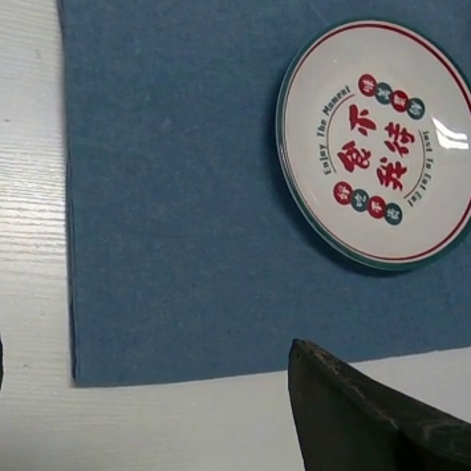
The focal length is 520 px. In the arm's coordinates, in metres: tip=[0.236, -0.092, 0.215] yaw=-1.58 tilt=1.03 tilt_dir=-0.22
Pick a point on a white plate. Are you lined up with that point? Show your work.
White plate: pixel (381, 138)
Where the gripper would land if lowered straight down: (54, 346)
Gap right in the picture: about 0.255 m
Gap up in the picture: about 0.168 m
Picture right, in the arm's axes = (cos(yaw), sin(yaw)) = (cos(-1.58), sin(-1.58)) = (-0.009, -1.000)
Picture up, in the arm's axes = (-sin(yaw), cos(yaw)) = (1.000, -0.009)
Move = gap right * picture right + gap up * picture up = 0.255 * (-0.009, -1.000) + 0.168 * (1.000, -0.009) = (0.166, -0.257) m
Goal = tip + move = (0.236, -0.092) + (0.166, -0.257) = (0.402, -0.349) m
Length of the move = sqrt(0.166^2 + (-0.257)^2) = 0.306 m
Lined up (within 0.02 m)? 0.306 >= 0.02, so no
